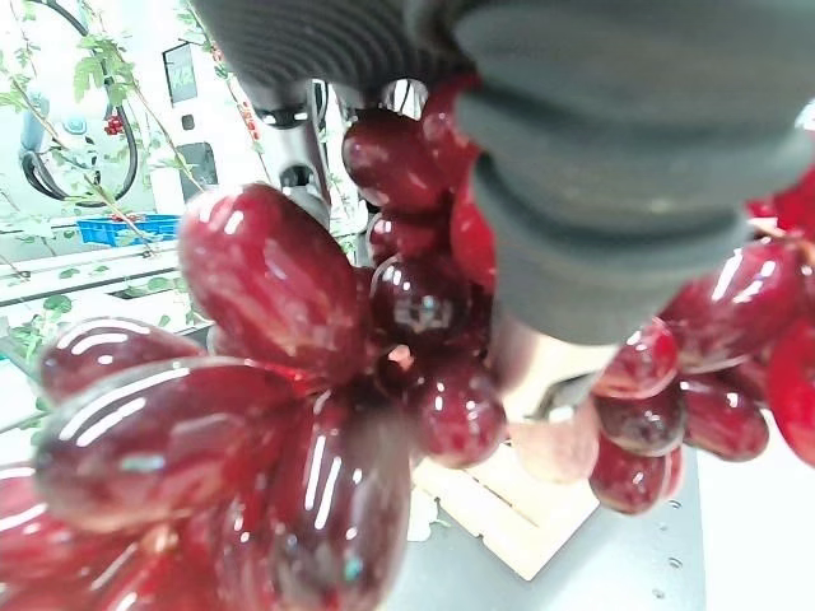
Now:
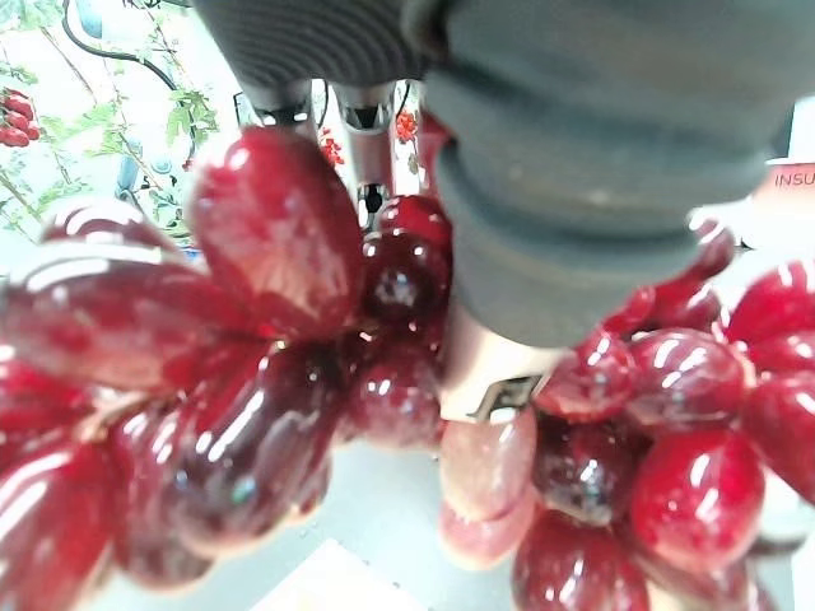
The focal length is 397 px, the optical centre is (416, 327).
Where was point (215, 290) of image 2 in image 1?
moved
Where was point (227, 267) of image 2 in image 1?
moved
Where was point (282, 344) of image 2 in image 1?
moved
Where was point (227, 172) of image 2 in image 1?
moved
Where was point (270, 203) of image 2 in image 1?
moved
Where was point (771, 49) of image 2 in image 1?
on the gripper
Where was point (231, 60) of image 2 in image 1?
on the gripper
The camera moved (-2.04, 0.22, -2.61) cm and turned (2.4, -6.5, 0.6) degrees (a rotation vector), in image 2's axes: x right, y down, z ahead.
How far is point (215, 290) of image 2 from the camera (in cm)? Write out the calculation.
In image 1: it moved, so can't triangulate
Depth ~ 7.9 cm
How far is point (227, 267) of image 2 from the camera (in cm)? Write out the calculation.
In image 1: it moved, so can't triangulate
Depth ~ 7.5 cm
